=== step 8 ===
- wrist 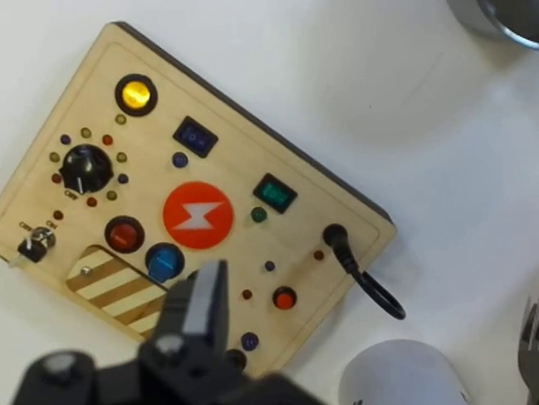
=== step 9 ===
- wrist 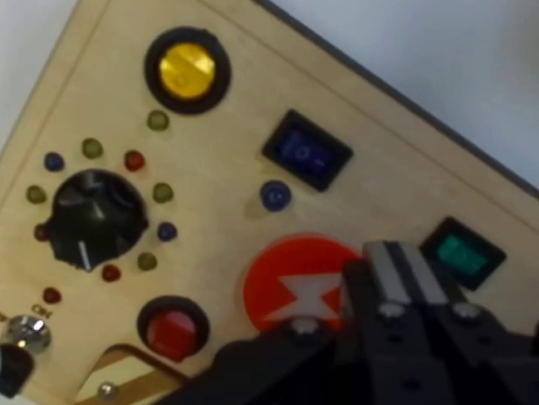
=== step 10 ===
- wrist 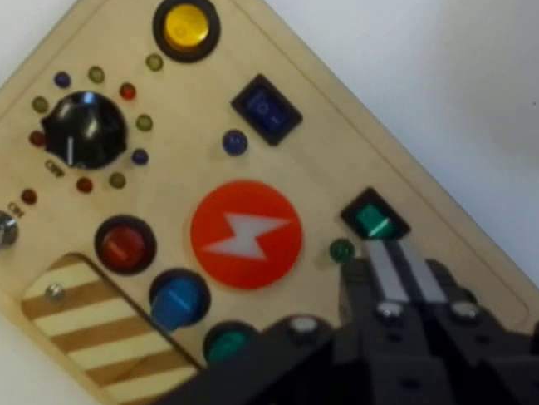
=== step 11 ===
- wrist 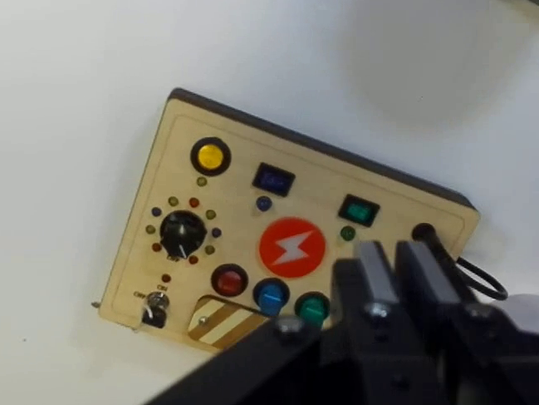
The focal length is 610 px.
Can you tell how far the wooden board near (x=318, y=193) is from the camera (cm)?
roughly 35 cm
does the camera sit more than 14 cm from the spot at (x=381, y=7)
yes
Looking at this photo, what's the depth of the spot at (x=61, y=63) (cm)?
roughly 35 cm
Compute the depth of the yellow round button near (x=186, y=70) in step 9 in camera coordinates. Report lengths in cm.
roughly 16 cm
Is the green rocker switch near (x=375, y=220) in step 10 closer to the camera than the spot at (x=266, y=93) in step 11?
yes
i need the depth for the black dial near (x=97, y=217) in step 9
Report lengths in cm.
roughly 16 cm
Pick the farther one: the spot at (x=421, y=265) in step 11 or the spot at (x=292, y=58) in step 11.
the spot at (x=292, y=58) in step 11
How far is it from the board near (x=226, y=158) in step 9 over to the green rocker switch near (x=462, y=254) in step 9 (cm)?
roughly 7 cm
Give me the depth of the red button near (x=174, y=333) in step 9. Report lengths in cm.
roughly 18 cm
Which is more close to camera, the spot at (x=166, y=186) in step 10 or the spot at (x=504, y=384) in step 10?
the spot at (x=504, y=384) in step 10
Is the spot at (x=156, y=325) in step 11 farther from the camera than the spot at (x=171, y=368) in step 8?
yes
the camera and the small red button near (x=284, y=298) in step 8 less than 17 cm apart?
no
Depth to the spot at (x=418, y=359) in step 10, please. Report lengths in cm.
roughly 10 cm
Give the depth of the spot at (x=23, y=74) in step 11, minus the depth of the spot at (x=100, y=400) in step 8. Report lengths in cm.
25 cm
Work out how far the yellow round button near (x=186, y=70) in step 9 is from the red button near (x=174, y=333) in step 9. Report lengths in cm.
roughly 8 cm
